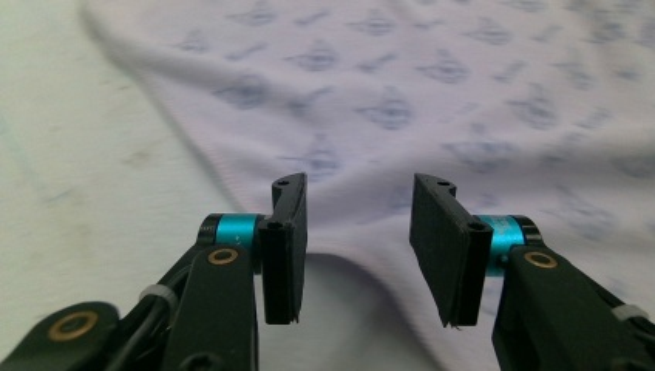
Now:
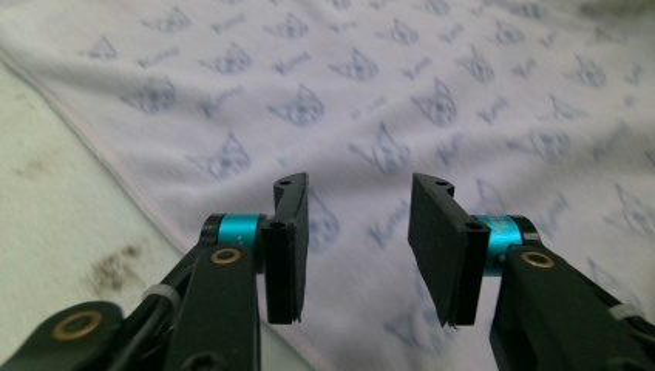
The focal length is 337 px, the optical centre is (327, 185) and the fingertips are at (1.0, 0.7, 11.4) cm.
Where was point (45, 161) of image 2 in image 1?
[148, 152]
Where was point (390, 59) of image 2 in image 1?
[480, 61]
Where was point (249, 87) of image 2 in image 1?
[336, 86]
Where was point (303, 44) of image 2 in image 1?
[388, 42]
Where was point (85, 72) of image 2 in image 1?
[181, 65]
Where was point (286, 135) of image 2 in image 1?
[376, 136]
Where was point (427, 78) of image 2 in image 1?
[521, 82]
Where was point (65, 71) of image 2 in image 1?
[163, 64]
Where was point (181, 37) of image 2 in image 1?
[267, 32]
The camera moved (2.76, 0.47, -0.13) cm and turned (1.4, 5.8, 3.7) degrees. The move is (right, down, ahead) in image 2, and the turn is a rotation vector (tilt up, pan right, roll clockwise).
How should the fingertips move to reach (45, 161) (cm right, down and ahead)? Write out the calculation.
Same point in image 1: (148, 152)
Lens distortion: small
Corrected for the turn = (148, 152) rotated by (-1.4, -5.8, -3.7) degrees = (100, 172)
Disparity in x = 100 − 45 = 55 px
Pixels from centre = 100 − 327 = -227 px
Depth = (focal length × move right − pixels from centre × move ahead) ÷ disparity = (337 × 2.76 − (-227) × (-0.13)) ÷ 55 = (930.12 − 29.51) ÷ 55 = 900.61 ÷ 55 = 16.4 cm
Right of the camera ≈ -13.9 cm
Down from the camera ≈ -1.2 cm
From the fingertips = (right, down, depth) − fingertips = (-13.9, -1.2, 16.4) − (1.0, 0.7, 11.4) = (-14.9, -1.9, 5.0) cm
If I closed now, would that point be between the fingertips? no
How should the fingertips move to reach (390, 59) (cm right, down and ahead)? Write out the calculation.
Same point in image 1: (480, 61)
Lens distortion: small
Corrected for the turn = (480, 61) rotated by (-1.4, -5.8, -3.7) degrees = (432, 67)
Disparity in x = 432 − 390 = 42 px
Pixels from centre = 432 − 327 = 105 px
Depth = (focal length × move right − pixels from centre × move ahead) ÷ disparity = (337 × 2.76 − 105 × (-0.13)) ÷ 42 = (930.12 − (-13.65)) ÷ 42 = 943.77 ÷ 42 = 22.5 cm
Right of the camera = (x − centre x) × depth ÷ focal length = (390 − 327) × 22.5 ÷ 337 = 4.2 cm
Down from the camera = (y − centre y) × depth ÷ focal length = (59 − 185) × 22.5 ÷ 337 = -8.4 cm
From the fingertips = (right, down, depth) − fingertips = (4.2, -8.4, 22.5) − (1.0, 0.7, 11.4) = (3.2, -9.1, 11.1) cm
If I closed now, would that point be between the fingertips? no
